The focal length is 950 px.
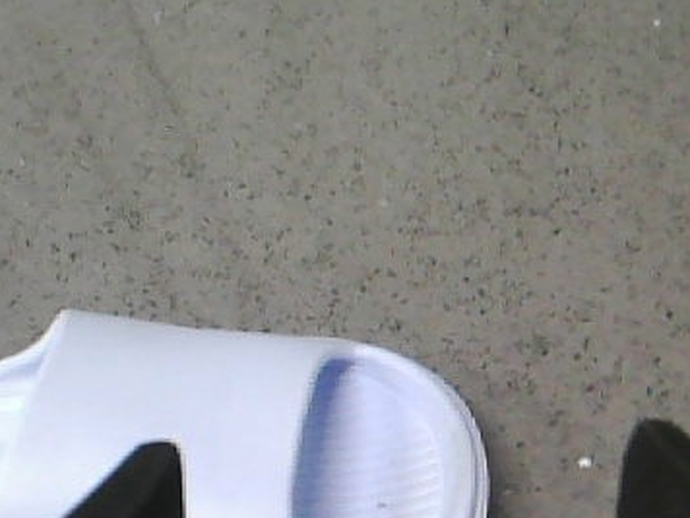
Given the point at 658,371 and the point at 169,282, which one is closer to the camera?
the point at 658,371

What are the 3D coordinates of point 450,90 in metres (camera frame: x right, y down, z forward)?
(0.046, -0.074, 0.411)

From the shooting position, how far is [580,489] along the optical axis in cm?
27.1

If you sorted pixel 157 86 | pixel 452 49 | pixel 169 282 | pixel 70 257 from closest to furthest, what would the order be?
1. pixel 169 282
2. pixel 70 257
3. pixel 452 49
4. pixel 157 86

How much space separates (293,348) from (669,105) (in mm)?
190

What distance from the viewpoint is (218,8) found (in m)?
0.503

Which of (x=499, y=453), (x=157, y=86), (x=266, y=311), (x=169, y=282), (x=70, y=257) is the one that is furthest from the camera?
(x=157, y=86)

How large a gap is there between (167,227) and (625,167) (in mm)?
184

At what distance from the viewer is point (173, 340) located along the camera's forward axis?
285mm

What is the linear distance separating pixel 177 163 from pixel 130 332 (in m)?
0.148

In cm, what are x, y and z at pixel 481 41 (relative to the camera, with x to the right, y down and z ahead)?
(6.3, -10.0, 43.0)

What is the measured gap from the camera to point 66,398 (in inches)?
10.31

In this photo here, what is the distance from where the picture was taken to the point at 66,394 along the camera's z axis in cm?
26.3

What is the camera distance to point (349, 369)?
294 millimetres

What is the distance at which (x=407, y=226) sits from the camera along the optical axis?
36.0cm

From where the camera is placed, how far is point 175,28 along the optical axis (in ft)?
1.637

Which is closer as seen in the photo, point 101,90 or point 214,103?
point 214,103

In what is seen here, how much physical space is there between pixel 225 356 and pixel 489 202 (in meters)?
0.129

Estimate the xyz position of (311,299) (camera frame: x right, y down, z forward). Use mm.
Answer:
(-12, 15, 346)

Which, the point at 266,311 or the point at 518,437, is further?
the point at 266,311

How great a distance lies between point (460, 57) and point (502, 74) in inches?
1.02

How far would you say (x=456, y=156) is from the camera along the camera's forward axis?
1.248ft

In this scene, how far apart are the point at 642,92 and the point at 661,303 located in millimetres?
112
